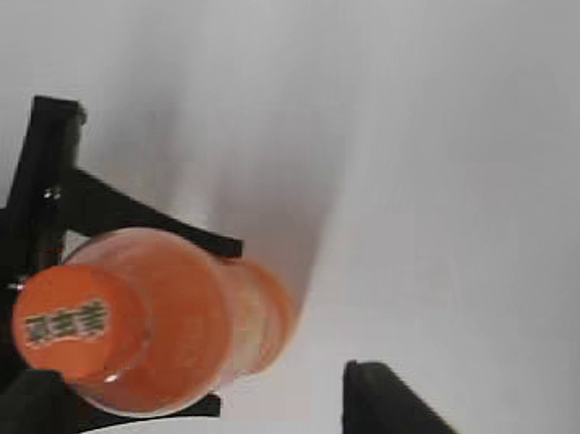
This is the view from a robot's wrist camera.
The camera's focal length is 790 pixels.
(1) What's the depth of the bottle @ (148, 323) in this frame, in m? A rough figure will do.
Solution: Looks like 0.21 metres.
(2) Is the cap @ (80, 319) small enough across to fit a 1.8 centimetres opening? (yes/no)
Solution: No
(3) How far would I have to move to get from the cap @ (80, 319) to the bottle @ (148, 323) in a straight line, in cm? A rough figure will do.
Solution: Looks like 2 centimetres.
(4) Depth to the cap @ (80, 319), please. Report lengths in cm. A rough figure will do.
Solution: Maybe 20 centimetres.
